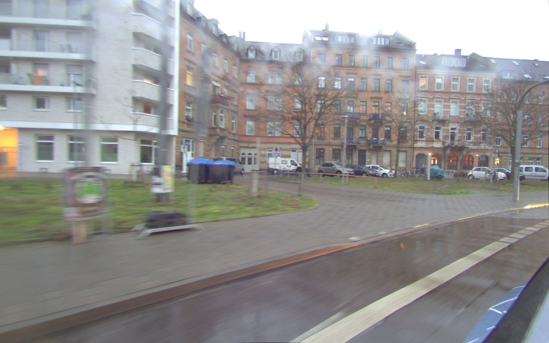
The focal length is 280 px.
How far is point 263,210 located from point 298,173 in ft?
69.9

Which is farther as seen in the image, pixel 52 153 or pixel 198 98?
pixel 52 153

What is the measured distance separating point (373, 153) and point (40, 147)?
4066 centimetres

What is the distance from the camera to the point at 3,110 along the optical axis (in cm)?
2461

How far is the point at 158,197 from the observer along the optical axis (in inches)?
371

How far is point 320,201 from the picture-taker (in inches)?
422

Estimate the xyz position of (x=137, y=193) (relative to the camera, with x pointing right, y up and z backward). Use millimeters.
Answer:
(-5318, -952, -11346)

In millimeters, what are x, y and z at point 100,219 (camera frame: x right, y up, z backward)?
(-3808, -1112, -6355)

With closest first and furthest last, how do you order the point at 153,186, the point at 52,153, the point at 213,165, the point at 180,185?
the point at 153,186 < the point at 180,185 < the point at 213,165 < the point at 52,153

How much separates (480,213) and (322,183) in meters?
10.5

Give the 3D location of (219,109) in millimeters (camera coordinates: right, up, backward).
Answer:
(-6109, 6813, -33883)

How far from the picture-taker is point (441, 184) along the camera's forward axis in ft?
70.8

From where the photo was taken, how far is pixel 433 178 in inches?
1083

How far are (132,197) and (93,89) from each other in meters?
5.73

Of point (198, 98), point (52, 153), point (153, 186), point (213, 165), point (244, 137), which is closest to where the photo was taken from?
point (198, 98)

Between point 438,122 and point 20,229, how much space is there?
49057 mm

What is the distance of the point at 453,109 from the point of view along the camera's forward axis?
43340mm

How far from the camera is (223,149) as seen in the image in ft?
125

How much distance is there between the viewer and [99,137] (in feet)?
84.4

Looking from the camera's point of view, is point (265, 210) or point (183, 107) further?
point (183, 107)

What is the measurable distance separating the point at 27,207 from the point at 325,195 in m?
10.5

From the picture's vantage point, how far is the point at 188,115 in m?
31.5

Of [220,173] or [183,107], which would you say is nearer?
[220,173]
